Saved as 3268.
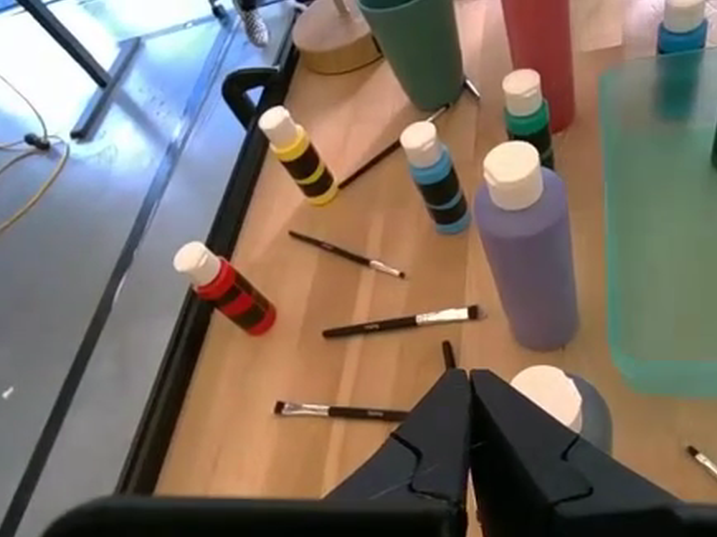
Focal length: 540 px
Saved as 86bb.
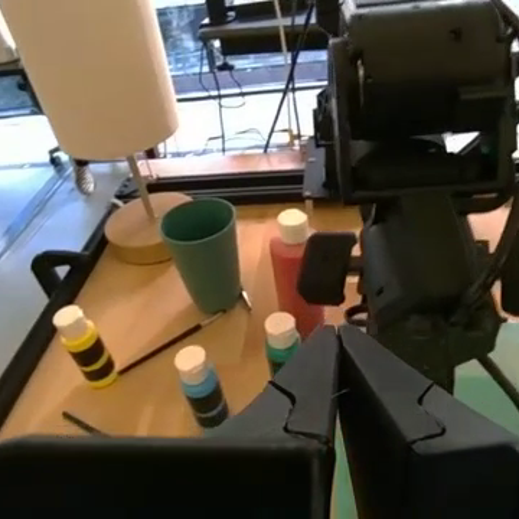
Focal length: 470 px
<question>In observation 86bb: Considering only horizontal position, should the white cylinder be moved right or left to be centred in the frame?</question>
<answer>right</answer>
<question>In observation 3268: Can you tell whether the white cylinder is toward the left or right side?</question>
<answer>right</answer>
